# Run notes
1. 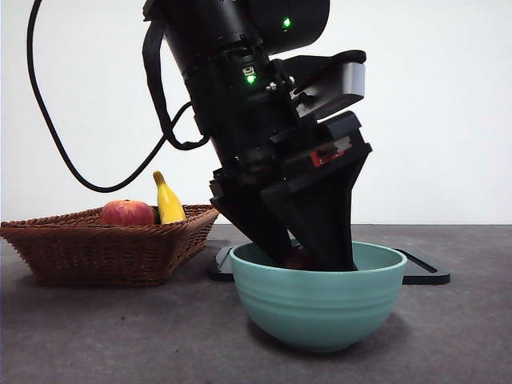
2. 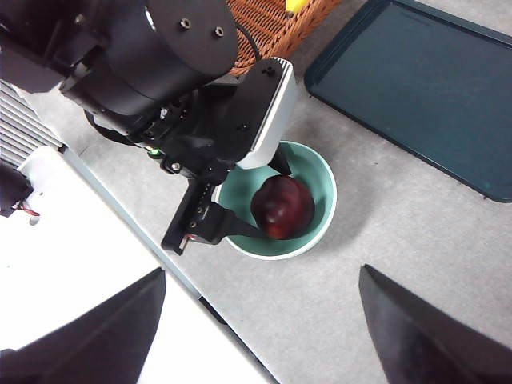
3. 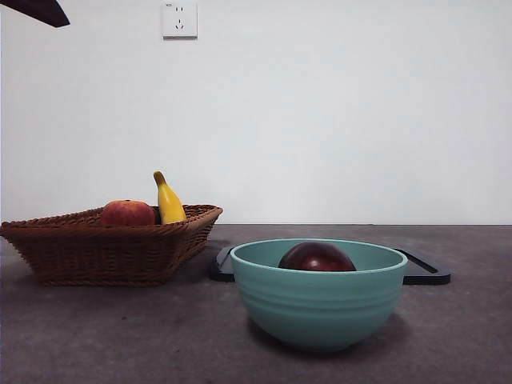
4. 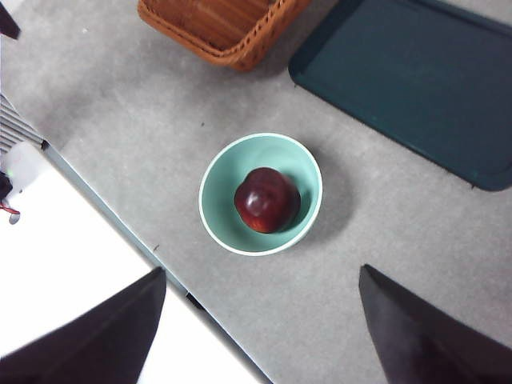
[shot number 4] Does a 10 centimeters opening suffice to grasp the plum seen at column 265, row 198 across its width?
Yes.
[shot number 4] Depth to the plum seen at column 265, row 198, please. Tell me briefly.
Approximately 32.5 centimeters.
